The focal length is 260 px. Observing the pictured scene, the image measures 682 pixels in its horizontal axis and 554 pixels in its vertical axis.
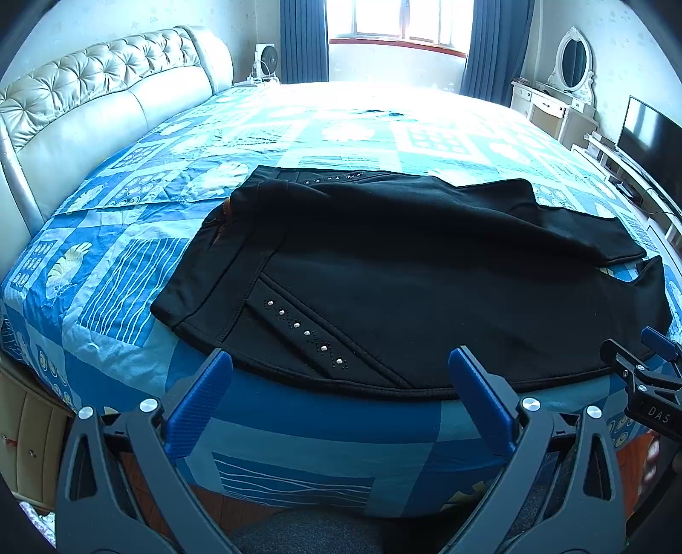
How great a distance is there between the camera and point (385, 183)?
0.993 feet

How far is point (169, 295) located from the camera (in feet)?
0.71

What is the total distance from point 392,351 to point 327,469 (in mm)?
112

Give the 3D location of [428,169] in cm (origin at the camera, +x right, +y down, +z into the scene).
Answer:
(15.7, -18.9, 42.1)

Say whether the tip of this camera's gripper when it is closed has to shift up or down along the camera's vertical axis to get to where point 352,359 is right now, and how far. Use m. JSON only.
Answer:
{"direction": "down", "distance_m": 0.026}

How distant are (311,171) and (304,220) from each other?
14.9 centimetres

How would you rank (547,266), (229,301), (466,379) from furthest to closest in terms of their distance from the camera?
1. (547,266)
2. (229,301)
3. (466,379)

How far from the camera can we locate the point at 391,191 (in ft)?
0.92

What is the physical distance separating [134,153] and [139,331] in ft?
2.56

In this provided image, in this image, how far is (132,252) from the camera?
284 mm

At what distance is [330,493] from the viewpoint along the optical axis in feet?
0.57

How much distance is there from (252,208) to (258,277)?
0.10 metres

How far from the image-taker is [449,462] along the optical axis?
0.530 feet

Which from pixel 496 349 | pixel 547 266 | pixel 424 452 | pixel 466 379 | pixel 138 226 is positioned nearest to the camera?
pixel 466 379

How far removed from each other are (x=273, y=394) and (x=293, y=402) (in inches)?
0.64

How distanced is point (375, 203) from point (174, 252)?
251 millimetres

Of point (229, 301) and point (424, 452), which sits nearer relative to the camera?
point (424, 452)

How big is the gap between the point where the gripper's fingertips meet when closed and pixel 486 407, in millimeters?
78

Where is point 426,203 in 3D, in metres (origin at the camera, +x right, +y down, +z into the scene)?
(0.096, -0.081, 0.274)

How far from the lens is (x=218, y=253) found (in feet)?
0.86

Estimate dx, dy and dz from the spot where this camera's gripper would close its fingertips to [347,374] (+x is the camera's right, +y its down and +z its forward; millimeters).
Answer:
(5, 35, 47)

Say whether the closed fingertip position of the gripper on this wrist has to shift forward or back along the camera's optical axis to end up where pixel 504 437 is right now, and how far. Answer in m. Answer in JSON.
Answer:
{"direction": "back", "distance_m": 0.074}

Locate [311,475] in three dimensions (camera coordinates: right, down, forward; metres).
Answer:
(-0.024, 0.165, 0.170)

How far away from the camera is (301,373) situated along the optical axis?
17.9 cm

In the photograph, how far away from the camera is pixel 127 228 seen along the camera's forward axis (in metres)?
0.33

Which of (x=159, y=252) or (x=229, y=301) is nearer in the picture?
(x=229, y=301)

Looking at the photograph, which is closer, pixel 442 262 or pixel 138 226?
pixel 442 262
